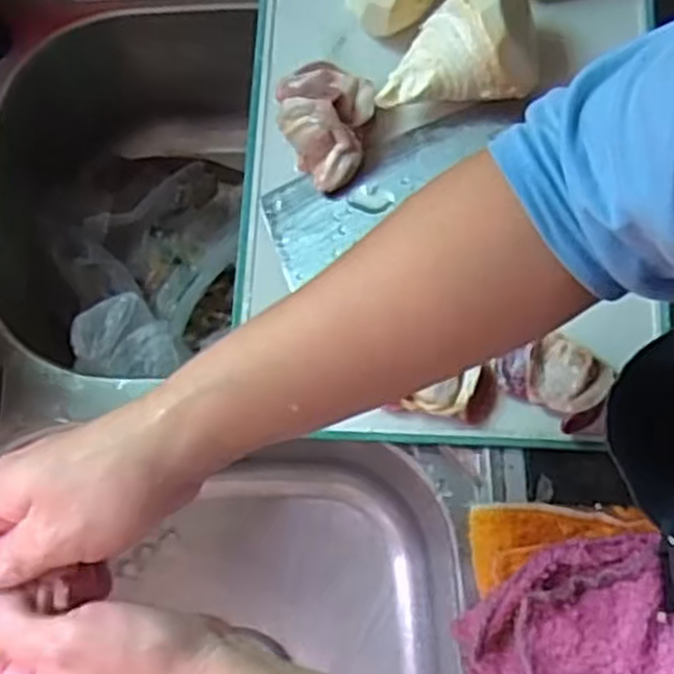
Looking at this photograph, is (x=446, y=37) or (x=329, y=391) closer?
(x=329, y=391)

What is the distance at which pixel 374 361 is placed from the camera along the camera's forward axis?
0.343 meters

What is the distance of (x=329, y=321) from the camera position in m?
0.338

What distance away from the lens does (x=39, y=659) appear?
329mm

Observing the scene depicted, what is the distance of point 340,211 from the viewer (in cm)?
54.0

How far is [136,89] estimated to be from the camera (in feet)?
2.229

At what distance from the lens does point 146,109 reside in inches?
27.59

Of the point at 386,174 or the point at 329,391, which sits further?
the point at 386,174

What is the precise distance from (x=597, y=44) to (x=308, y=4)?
0.208m

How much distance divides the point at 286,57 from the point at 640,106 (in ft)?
1.079

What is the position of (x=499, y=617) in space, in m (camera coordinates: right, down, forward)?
(0.091, 0.156, 0.454)

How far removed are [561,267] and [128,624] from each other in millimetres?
228

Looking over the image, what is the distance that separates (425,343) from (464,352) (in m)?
0.019

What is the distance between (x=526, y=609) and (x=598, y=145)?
26.3 cm

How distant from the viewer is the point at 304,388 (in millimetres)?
340

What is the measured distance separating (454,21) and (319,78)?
0.098 m

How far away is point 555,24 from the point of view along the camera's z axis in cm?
58.2

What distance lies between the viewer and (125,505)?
330mm

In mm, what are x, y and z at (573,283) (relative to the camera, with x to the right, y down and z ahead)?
(100, -23, 344)

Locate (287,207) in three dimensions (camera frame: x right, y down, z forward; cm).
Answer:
(-3.2, -8.6, 54.4)
